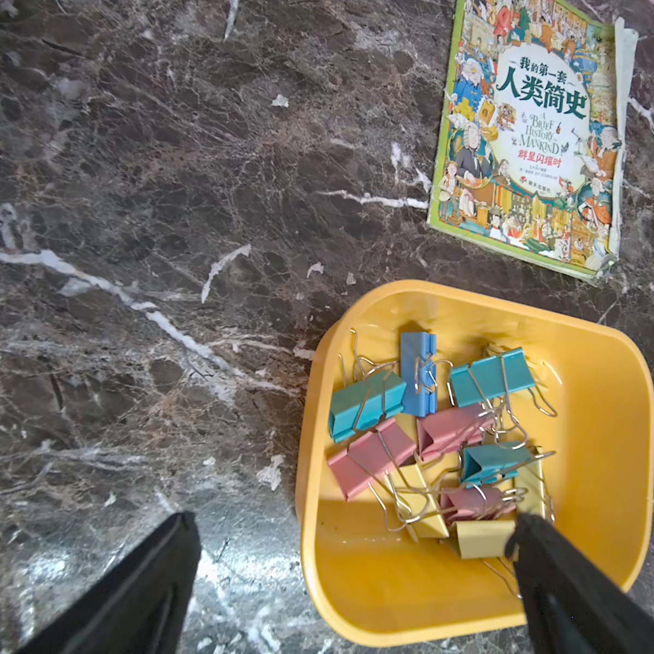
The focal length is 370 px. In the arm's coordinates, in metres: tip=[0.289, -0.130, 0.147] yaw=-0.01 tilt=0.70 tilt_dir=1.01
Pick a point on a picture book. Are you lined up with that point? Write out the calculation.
Picture book: pixel (539, 73)
Where the gripper would land if lowered vertically: (263, 442)
Gap right in the picture ≈ 0.220 m
Gap up in the picture ≈ 0.274 m
Picture right, in the arm's axes = (cos(yaw), sin(yaw)) = (cos(-0.01), sin(-0.01)) = (1.000, -0.010)
Picture up, in the arm's axes = (-sin(yaw), cos(yaw)) = (0.010, 1.000)
Move = gap right × picture right + gap up × picture up = 0.220 × (1.000, -0.010) + 0.274 × (0.010, 1.000) = (0.223, 0.272) m
Goal = tip + move = (0.289, -0.130) + (0.223, 0.272) = (0.512, 0.142) m
Length of the move = √(0.223² + 0.272²) = 0.352 m
Lined up (within 0.02 m)? 0.352 ≥ 0.02, so no
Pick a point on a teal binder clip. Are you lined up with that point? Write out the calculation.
Teal binder clip: pixel (364, 403)
Where the gripper would land if lowered vertically: (263, 442)
Gap right in the picture ≈ 0.055 m
Gap up in the picture ≈ 0.022 m
Picture right, in the arm's axes = (cos(yaw), sin(yaw)) = (cos(-0.01), sin(-0.01)) = (1.000, -0.010)
Picture up, in the arm's axes = (-sin(yaw), cos(yaw)) = (0.010, 1.000)
Move = gap right × picture right + gap up × picture up = 0.055 × (1.000, -0.010) + 0.022 × (0.010, 1.000) = (0.055, 0.021) m
Goal = tip + move = (0.289, -0.130) + (0.055, 0.021) = (0.344, -0.109) m
Length of the move = √(0.055² + 0.021²) = 0.059 m
Lined up (within 0.02 m)? 0.059 ≥ 0.02, so no
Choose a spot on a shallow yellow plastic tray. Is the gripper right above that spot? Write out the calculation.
Shallow yellow plastic tray: pixel (393, 591)
Where the gripper would land if lowered vertically: (263, 442)
Gap right in the picture ≈ 0.063 m
Gap up in the picture ≈ -0.069 m
Picture right, in the arm's axes = (cos(yaw), sin(yaw)) = (cos(-0.01), sin(-0.01)) = (1.000, -0.010)
Picture up, in the arm's axes = (-sin(yaw), cos(yaw)) = (0.010, 1.000)
Move = gap right × picture right + gap up × picture up = 0.063 × (1.000, -0.010) + (-0.069) × (0.010, 1.000) = (0.062, -0.070) m
Goal = tip + move = (0.289, -0.130) + (0.062, -0.070) = (0.351, -0.200) m
Length of the move = √(0.062² + (-0.070)²) = 0.094 m
Lined up (within 0.02 m)? 0.094 ≥ 0.02, so no
